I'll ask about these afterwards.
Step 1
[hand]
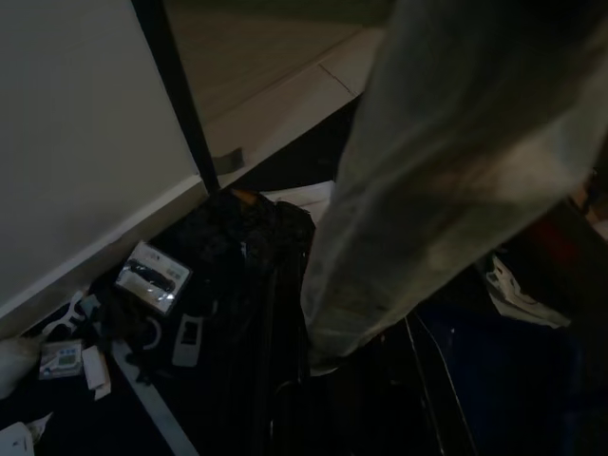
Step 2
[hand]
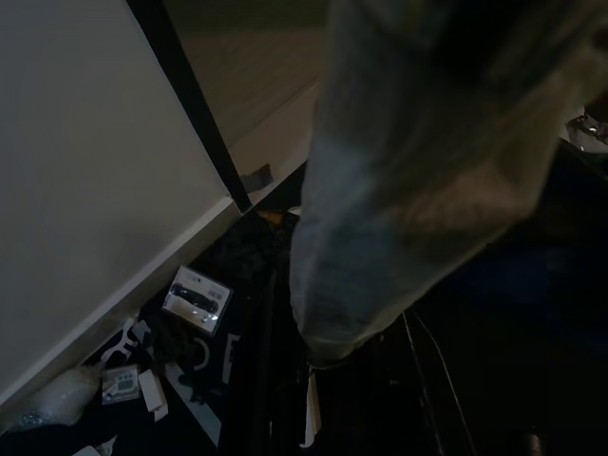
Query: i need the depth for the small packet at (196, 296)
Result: ~29.2 inches
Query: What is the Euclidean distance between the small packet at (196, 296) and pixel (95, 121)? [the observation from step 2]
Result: ~15.2 inches
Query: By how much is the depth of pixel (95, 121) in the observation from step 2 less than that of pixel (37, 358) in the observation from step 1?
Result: 7.0 inches
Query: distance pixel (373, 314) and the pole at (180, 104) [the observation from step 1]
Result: ~24.3 inches
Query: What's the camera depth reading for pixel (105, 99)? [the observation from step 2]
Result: ~18.1 inches
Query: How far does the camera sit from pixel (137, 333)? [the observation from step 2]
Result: ~28.4 inches
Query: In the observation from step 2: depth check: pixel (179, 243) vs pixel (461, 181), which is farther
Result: pixel (179, 243)
